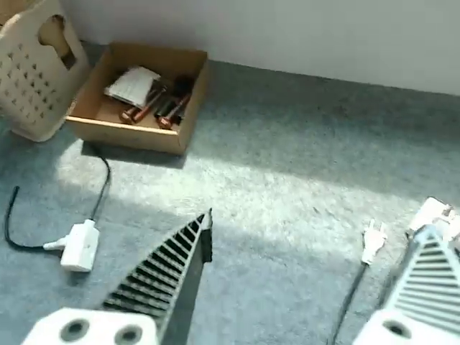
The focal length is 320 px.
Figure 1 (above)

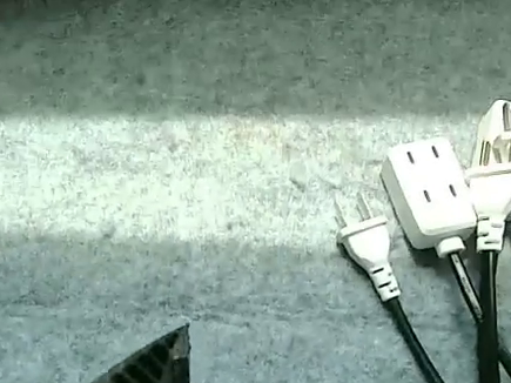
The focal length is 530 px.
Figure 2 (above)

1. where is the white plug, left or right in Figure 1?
left
